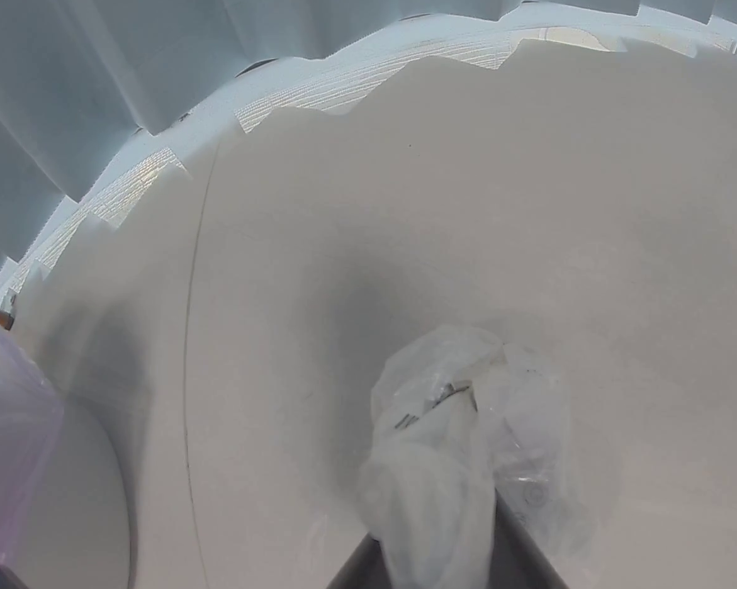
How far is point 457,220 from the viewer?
0.207 m

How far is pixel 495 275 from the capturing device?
178mm

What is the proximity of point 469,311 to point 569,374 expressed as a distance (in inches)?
2.48

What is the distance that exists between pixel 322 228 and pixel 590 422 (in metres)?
0.209

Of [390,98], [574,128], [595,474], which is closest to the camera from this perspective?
[595,474]

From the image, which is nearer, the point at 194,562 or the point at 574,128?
the point at 194,562

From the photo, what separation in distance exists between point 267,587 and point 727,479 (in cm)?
24.4

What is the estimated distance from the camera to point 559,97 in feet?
0.811

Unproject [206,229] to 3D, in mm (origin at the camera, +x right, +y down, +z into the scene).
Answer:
(-146, -57, 284)

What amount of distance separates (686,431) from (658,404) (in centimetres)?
2.2

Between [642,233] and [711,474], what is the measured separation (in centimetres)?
15.1

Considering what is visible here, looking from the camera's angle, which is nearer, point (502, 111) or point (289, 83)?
point (502, 111)

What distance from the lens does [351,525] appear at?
138 millimetres

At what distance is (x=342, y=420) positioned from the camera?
0.545ft

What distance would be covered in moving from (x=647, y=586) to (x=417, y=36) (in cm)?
56.4

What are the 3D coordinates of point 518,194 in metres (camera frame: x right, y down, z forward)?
(0.100, -0.071, 0.203)

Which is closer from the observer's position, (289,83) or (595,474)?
(595,474)

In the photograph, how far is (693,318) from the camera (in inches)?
4.89

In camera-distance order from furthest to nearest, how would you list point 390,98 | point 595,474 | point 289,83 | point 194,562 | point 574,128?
point 289,83 → point 390,98 → point 574,128 → point 194,562 → point 595,474

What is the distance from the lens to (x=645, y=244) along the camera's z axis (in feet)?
0.511

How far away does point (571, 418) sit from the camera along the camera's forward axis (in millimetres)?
127

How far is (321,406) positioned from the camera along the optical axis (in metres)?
0.173

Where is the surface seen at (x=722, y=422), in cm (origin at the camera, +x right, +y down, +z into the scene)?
(17.5, 6.5, 9.4)
